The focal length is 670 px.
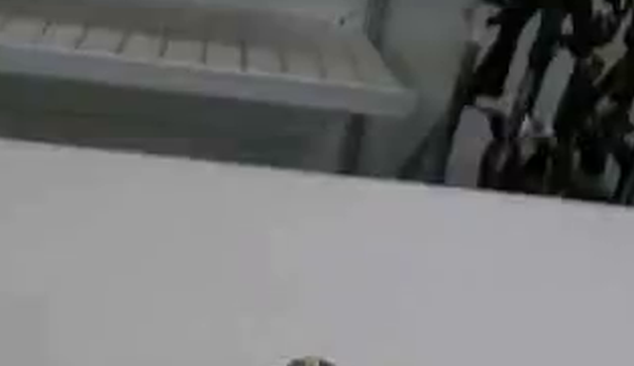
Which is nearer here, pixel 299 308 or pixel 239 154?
pixel 299 308

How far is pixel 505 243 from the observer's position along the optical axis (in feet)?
1.470

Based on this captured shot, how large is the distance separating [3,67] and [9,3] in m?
0.224

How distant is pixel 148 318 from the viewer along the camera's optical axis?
307mm

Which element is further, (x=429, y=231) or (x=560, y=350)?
(x=429, y=231)

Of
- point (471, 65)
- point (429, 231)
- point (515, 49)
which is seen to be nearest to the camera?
point (429, 231)

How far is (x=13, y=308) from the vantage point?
0.294 m

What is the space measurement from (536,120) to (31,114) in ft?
2.906

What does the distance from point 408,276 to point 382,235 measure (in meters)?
0.044

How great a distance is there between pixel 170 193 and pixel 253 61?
562 mm

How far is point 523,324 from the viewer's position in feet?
1.195

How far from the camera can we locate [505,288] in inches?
15.61

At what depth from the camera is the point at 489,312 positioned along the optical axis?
368 millimetres

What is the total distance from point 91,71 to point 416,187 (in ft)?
1.772

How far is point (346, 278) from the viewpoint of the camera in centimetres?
37.3

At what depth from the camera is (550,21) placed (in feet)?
3.529

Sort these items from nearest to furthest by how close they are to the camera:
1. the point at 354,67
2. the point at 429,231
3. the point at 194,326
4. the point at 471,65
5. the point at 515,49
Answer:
the point at 194,326, the point at 429,231, the point at 471,65, the point at 354,67, the point at 515,49

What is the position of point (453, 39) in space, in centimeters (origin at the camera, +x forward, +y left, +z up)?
(87.1, -17.1, 18.1)

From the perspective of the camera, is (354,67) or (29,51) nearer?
(29,51)

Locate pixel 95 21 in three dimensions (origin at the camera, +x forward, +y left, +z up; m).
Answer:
(1.001, 0.336, 0.244)

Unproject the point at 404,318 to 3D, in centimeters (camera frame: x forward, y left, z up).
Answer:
(34.8, -4.5, -7.1)

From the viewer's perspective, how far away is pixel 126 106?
122.7 centimetres

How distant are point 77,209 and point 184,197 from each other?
0.068 meters
